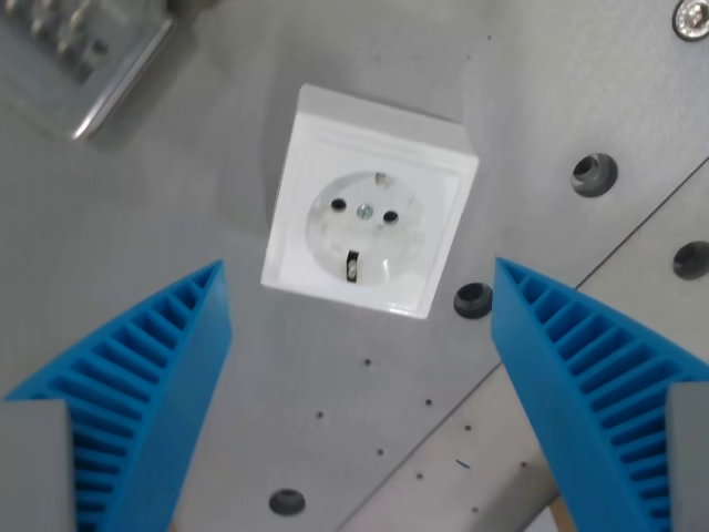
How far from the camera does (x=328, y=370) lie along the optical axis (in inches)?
11.95

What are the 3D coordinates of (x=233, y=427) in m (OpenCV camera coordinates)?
(-0.059, 0.072, 0.315)

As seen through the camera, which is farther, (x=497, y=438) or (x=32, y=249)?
(x=497, y=438)

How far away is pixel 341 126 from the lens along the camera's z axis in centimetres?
21.1

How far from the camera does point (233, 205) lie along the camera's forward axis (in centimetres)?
26.8

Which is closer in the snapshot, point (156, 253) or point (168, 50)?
point (168, 50)

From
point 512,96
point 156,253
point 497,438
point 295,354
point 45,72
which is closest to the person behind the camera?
point 45,72

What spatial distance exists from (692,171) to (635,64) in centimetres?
5.1

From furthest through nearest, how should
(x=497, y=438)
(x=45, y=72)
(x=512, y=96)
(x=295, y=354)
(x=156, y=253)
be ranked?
(x=497, y=438) → (x=295, y=354) → (x=156, y=253) → (x=512, y=96) → (x=45, y=72)

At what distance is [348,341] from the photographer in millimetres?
297

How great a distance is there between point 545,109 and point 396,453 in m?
0.173

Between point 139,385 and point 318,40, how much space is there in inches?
6.66

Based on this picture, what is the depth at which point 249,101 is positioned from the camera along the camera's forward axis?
0.826ft

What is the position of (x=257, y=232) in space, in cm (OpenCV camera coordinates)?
(-4.1, -1.7, 27.4)

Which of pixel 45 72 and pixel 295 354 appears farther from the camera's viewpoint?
pixel 295 354

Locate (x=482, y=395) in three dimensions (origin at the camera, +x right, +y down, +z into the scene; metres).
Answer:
(0.058, 0.057, 0.312)

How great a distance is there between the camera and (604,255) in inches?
11.20

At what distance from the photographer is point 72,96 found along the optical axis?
22.9 centimetres

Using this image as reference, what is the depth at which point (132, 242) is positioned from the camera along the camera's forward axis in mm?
273

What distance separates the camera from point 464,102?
25.5 centimetres

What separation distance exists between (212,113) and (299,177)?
0.060 metres

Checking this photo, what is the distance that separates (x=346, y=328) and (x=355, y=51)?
11.6 cm

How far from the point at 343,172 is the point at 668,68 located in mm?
135
